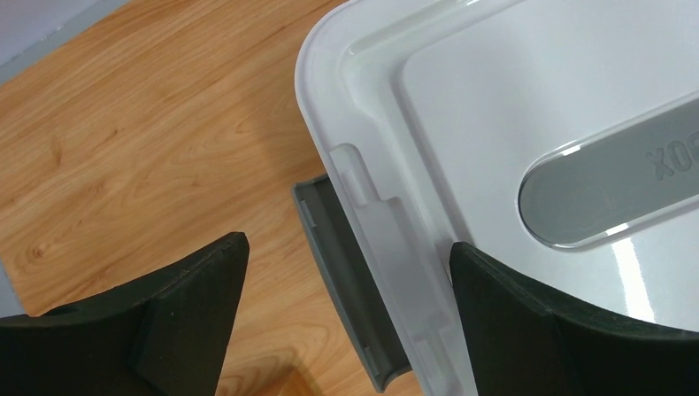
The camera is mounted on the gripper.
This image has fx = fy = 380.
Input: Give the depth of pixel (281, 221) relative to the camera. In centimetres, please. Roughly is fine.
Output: From the lens, pixel (281, 221) is about 31 centimetres away.
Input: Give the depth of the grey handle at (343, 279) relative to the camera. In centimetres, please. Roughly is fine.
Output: From the lens, the grey handle at (343, 279) is about 17 centimetres away.
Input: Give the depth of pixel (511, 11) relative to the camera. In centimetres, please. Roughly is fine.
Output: From the lens, pixel (511, 11) is about 14 centimetres away.
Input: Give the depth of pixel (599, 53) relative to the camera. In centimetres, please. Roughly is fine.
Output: From the lens, pixel (599, 53) is about 14 centimetres away.
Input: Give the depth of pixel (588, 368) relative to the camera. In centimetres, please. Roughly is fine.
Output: From the lens, pixel (588, 368) is about 6 centimetres away.
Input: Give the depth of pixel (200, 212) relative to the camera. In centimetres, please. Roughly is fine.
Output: From the lens, pixel (200, 212) is about 32 centimetres away.
